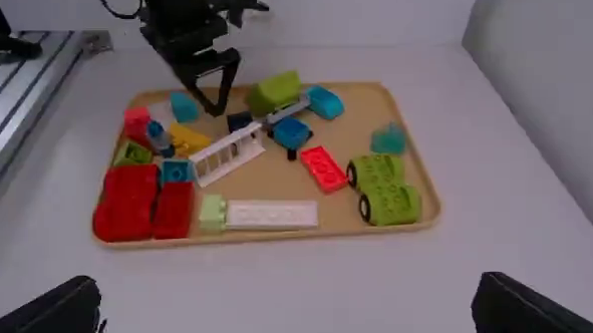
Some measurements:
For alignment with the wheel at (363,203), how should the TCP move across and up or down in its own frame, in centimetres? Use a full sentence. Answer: The in-plane displacement from the gripper axis to the wheel at (363,203) amounts to 8.2 centimetres to the right and 16.3 centimetres down.
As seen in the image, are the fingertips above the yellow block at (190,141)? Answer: No.
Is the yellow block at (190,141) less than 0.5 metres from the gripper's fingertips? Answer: Yes.
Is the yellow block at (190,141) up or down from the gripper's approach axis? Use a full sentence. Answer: For pointing at the yellow block at (190,141), the required vertical shift in the tool frame is down.
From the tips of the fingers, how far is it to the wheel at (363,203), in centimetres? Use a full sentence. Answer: The distance from the fingertips to the wheel at (363,203) is 34.2 centimetres.
